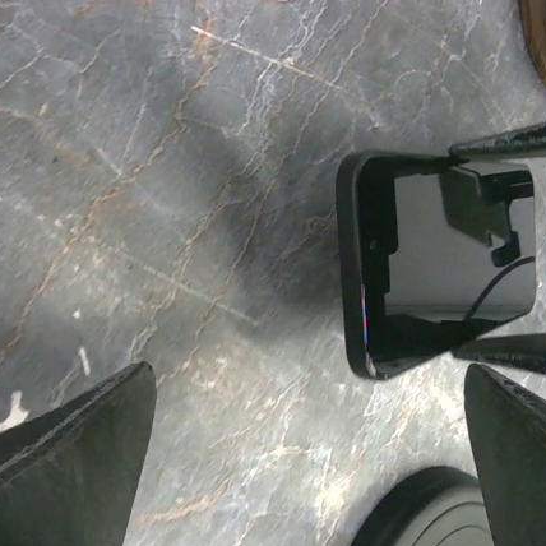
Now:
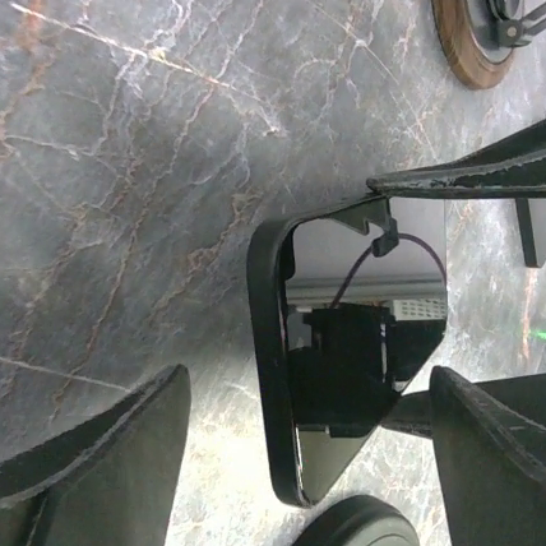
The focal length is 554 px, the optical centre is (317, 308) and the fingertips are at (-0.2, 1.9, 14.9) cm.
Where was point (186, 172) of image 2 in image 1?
[306, 154]
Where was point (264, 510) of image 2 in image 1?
[361, 455]
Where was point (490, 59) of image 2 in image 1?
out of view
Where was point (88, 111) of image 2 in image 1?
[237, 103]
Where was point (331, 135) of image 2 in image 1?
[426, 134]
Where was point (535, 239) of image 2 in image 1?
out of view
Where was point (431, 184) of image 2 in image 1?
[495, 142]
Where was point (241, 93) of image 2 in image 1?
[351, 95]
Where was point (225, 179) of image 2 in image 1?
[336, 162]
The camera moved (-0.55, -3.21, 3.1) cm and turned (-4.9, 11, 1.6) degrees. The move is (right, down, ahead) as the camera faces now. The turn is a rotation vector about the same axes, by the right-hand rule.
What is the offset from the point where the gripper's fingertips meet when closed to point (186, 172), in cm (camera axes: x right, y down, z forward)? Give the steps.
Same point in image 1: (306, 154)
Lens distortion: small
Without the rotation = (306, 154) rotated by (4.9, -11, -1.6) degrees = (191, 99)
Parallax in y = 99 - 172 = -73 px
Pixels from centre = 99 - 308 = -209 px
Depth = (focal length * move down - pixels from centre * move ahead) / parallax = (554 * (-3.21) - (-209) * 3.1) / (-73) = (-1778.34 - (-647.9)) / (-73) = -1130.44 / (-73) = 15.5 cm
Right of the camera = (x - centre x) * depth / focal length = (186 - 317) * 15.5 / 554 = -3.7 cm
Down from the camera = (y - centre y) * depth / focal length = (172 - 308) * 15.5 / 554 = -3.8 cm
From the fingertips = (right, down, depth) - fingertips = (-3.7, -3.8, 15.5) - (-0.2, 1.9, 14.9) = (-3.5, -5.7, 0.6) cm
Would closing now pinch that exact spot? no
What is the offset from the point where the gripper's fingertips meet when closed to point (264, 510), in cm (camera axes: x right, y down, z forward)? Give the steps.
Same point in image 1: (361, 455)
Lens distortion: small
Without the rotation = (361, 455) rotated by (4.9, -11, -1.6) degrees = (258, 406)
Parallax in y = 406 - 510 = -104 px
Pixels from centre = 406 - 308 = 98 px
Depth = (focal length * move down - pixels from centre * move ahead) / parallax = (554 * (-3.21) - 98 * 3.1) / (-104) = (-1778.34 - 303.8) / (-104) = -2082.14 / (-104) = 20.0 cm
Right of the camera = (x - centre x) * depth / focal length = (264 - 317) * 20.0 / 554 = -1.9 cm
Down from the camera = (y - centre y) * depth / focal length = (510 - 308) * 20.0 / 554 = 7.3 cm
From the fingertips = (right, down, depth) - fingertips = (-1.9, 7.3, 20.0) - (-0.2, 1.9, 14.9) = (-1.7, 5.4, 5.1) cm
Would closing now pinch that exact spot? no
